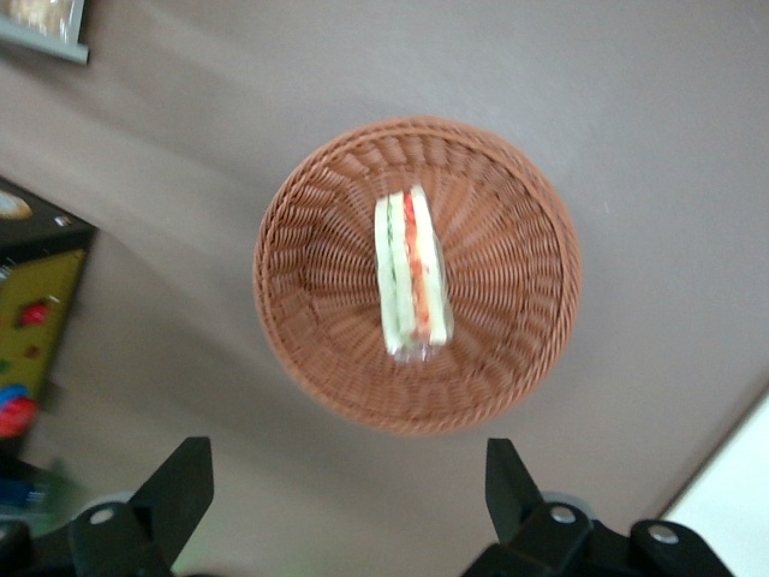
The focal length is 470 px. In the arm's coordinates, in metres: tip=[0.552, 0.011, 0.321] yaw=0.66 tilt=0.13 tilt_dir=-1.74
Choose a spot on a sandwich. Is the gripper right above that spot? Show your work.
Sandwich: pixel (413, 290)
Going straight down, the gripper lands at: (395, 295)
Gap right in the image ≈ 0.014 m
Gap up in the image ≈ 0.004 m
Image right, in the arm's axes = (cos(yaw), sin(yaw)) = (cos(0.66), sin(0.66)) = (0.790, 0.613)
Image up, in the arm's axes = (-sin(yaw), cos(yaw)) = (-0.613, 0.790)
Move = gap right × image right + gap up × image up = 0.014 × (0.790, 0.613) + 0.004 × (-0.613, 0.790) = (0.009, 0.012) m
Target = tip + move = (0.552, 0.011) + (0.009, 0.012) = (0.561, 0.023) m
Distance to move = √(0.009² + 0.012²) = 0.015 m
Lined up (within 0.02 m)? 0.015 < 0.02, so yes
